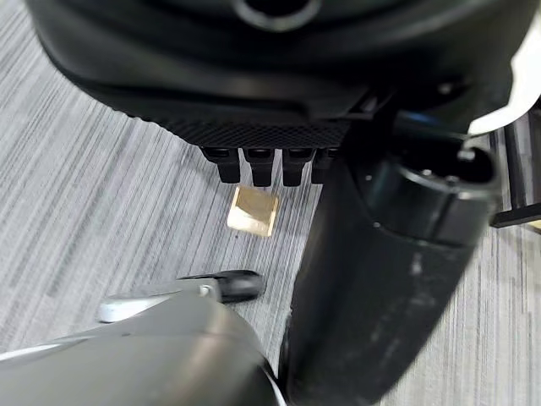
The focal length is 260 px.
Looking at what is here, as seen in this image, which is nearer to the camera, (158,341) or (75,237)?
(158,341)

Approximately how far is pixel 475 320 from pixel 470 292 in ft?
0.250

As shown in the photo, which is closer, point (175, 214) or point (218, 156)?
point (218, 156)

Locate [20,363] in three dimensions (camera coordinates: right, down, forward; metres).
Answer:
(-0.102, 0.057, 0.097)

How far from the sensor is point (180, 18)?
0.134ft

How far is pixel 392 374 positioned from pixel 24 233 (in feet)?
2.408

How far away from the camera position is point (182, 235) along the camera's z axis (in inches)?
23.43

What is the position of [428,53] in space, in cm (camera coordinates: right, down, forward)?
(2.5, -2.8, 4.4)

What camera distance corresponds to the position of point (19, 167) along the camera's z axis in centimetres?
55.2

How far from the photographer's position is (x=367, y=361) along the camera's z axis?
2.43 inches

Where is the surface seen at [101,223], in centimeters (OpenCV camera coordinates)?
(-40.3, 1.9, 56.5)

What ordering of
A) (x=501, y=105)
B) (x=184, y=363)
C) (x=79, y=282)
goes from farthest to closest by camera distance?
(x=79, y=282) > (x=184, y=363) > (x=501, y=105)

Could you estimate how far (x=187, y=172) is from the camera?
63.5 centimetres

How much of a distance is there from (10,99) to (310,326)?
0.872 meters

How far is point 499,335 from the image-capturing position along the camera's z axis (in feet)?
2.363

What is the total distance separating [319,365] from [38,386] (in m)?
0.095

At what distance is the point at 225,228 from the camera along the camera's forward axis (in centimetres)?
62.1

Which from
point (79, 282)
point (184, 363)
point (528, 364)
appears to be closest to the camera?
point (184, 363)

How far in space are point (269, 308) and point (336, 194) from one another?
586 mm

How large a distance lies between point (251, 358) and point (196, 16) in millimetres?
114

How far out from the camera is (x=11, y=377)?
0.087 m

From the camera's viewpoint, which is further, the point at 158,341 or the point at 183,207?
the point at 183,207

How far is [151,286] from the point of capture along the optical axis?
548 mm
